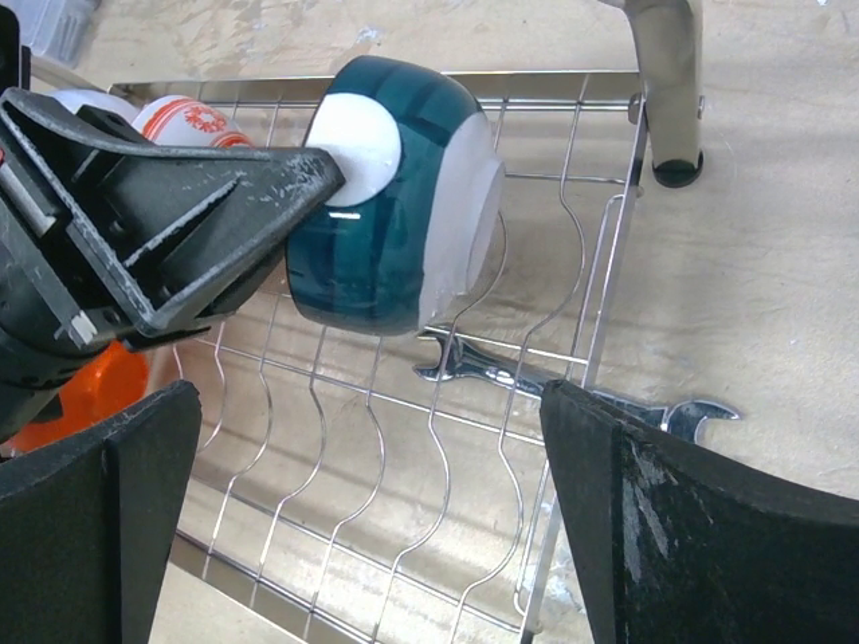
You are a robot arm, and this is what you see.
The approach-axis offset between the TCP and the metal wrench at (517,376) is 9.9 cm.
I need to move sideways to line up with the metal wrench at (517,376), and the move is 7.9 cm right.
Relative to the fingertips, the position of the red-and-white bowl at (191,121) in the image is higher.
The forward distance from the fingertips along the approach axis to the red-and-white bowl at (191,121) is 19.9 cm.
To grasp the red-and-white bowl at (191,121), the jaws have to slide left.
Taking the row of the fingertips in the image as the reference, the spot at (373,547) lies below it.
